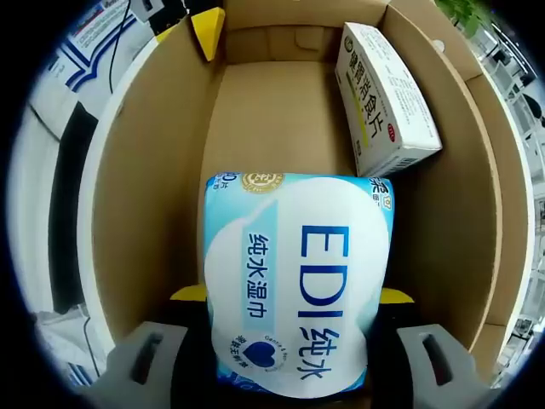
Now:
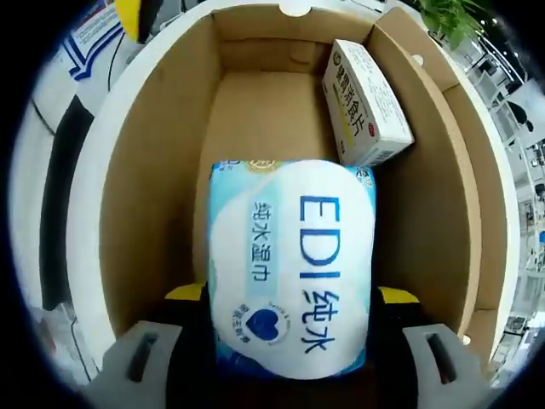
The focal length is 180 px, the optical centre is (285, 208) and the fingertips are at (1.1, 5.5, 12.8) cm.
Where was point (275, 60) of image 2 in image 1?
[280, 49]
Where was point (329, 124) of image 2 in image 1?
[344, 119]
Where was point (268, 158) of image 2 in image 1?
[270, 171]
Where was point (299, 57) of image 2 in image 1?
[306, 44]
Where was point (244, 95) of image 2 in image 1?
[248, 89]
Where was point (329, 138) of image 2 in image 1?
[343, 136]
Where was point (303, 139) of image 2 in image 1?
[313, 138]
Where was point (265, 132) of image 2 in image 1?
[271, 131]
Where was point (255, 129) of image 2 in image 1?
[260, 129]
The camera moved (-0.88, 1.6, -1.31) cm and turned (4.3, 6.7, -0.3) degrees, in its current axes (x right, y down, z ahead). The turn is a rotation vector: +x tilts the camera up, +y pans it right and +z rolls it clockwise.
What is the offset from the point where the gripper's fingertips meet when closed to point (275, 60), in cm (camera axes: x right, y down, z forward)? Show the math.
Match in image 1: (280, 49)
Lens distortion: too large to triangulate
Estimated depth: about 14.4 cm
Right of the camera: about -1.1 cm
Down from the camera: about -15.7 cm
From the fingertips = (right, down, depth) - fingertips = (-1.1, -15.7, 14.4) - (1.1, 5.5, 12.8) = (-2.2, -21.2, 1.6) cm
Between the fingers? no
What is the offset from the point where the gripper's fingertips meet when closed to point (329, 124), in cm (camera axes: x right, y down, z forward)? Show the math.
Match in image 1: (344, 119)
Lens distortion: too large to triangulate
Estimated depth: about 15.3 cm
Right of the camera: about 4.2 cm
Down from the camera: about -7.9 cm
From the fingertips = (right, down, depth) - fingertips = (4.2, -7.9, 15.3) - (1.1, 5.5, 12.8) = (3.1, -13.4, 2.5) cm
Between the fingers? no
